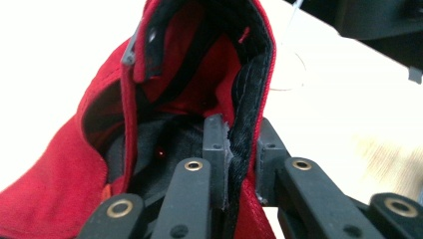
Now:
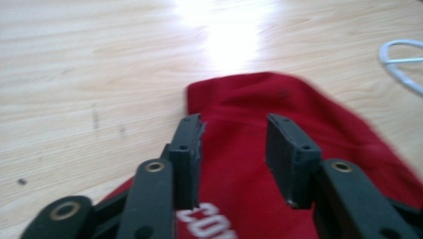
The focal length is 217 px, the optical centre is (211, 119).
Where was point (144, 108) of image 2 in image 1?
out of view
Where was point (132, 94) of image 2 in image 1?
out of view
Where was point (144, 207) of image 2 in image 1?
on the gripper
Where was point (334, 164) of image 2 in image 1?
on the gripper
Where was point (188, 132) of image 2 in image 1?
on the gripper
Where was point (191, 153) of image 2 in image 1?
on the gripper
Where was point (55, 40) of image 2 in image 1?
out of view
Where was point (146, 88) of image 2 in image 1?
out of view
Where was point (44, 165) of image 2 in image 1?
out of view
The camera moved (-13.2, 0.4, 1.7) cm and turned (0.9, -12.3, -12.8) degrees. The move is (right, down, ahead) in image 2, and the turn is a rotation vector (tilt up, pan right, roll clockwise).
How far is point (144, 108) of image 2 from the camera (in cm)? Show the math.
In image 1: out of view, so can't triangulate
Depth ≈ 20.7 cm
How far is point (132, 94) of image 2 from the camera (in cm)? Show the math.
In image 1: out of view, so can't triangulate
Depth ≈ 21.5 cm
